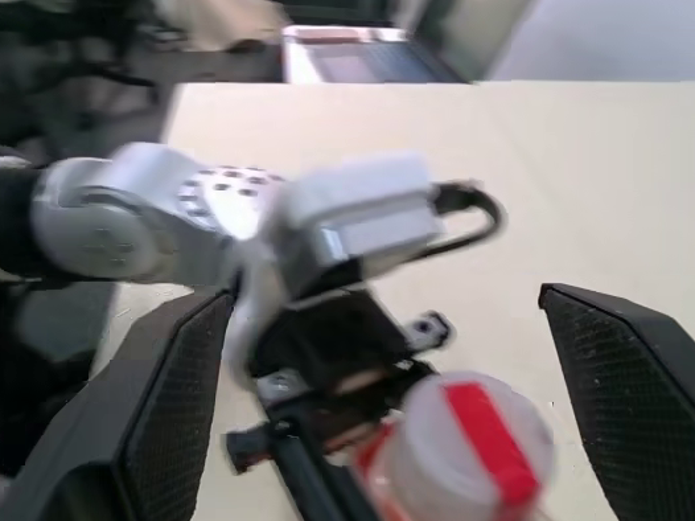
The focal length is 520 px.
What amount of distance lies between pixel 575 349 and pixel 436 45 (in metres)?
1.068

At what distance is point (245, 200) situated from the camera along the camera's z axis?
230mm

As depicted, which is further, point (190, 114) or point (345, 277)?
point (190, 114)

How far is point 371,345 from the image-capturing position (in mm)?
183

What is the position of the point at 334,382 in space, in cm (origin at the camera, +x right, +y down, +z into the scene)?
(-0.4, 4.0, 17.0)

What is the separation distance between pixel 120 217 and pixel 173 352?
0.566ft

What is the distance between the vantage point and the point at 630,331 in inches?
3.06

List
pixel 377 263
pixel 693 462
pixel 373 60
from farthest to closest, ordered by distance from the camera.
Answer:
pixel 373 60 > pixel 377 263 > pixel 693 462

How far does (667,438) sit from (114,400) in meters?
0.071

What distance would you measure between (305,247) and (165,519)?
0.283 ft

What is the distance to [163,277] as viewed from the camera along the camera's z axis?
0.250 metres

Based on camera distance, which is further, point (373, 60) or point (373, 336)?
point (373, 60)

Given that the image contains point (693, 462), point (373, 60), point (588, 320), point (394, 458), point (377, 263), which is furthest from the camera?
point (373, 60)

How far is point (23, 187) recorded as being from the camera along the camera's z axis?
0.247m

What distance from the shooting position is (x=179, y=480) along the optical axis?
0.071 metres

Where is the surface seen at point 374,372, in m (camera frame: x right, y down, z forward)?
(0.009, 0.038, 0.176)

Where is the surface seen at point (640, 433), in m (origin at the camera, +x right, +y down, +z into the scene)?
(0.041, 0.024, 0.074)

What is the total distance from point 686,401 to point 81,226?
0.236m

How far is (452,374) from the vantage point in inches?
5.41

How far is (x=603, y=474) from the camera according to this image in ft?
0.271

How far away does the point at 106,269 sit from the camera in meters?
0.247

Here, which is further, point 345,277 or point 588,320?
point 345,277

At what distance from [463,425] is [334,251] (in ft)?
0.175
